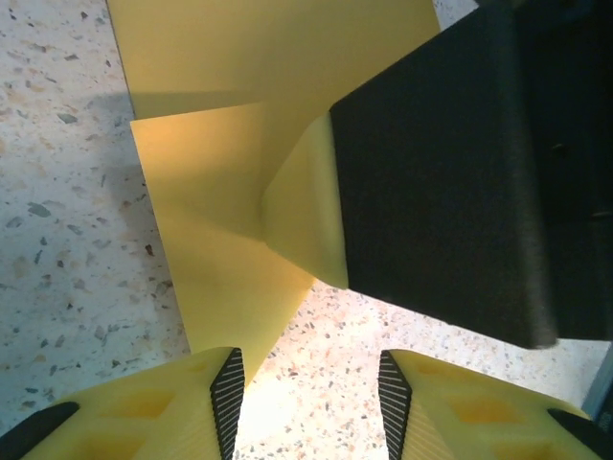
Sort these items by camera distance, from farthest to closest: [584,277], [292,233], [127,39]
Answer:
1. [127,39]
2. [292,233]
3. [584,277]

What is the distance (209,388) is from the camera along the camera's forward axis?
0.069 metres

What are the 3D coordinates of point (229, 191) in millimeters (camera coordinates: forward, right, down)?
(121, -25, -12)

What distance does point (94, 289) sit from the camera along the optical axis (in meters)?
0.102

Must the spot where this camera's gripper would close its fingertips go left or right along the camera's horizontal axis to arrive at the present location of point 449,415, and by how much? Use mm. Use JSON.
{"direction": "right", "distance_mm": 22}

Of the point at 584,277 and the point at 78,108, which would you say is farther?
the point at 78,108

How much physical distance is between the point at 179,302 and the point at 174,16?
0.094 meters

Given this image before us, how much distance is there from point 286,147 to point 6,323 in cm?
9.9

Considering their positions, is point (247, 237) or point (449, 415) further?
point (247, 237)

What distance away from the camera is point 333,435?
0.146m

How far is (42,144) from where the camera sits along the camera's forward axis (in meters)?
0.098

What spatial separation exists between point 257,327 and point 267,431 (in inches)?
1.46

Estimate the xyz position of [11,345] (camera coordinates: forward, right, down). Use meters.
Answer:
(0.090, -0.072, 0.028)

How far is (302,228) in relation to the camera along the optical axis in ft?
0.281

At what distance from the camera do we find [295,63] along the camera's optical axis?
0.503 feet

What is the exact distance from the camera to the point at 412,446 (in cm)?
6.7

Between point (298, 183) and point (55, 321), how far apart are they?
7.2cm

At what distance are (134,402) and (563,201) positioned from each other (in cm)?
8.3

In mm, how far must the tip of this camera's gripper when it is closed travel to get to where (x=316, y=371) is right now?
56

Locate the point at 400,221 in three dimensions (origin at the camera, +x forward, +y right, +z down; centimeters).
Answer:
(6.6, 1.7, -0.1)

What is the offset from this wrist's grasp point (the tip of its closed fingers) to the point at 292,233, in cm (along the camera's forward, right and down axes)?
(0.0, -0.5, -3.3)

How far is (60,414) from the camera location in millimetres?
61

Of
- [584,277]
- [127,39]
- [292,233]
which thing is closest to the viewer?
[584,277]

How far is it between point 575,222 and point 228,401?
0.075 m

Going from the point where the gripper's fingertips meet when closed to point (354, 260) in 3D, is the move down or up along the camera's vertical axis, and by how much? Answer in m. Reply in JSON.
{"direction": "up", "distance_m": 0.028}

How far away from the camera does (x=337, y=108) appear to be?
7.3 centimetres

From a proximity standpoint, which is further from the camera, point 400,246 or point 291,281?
point 291,281
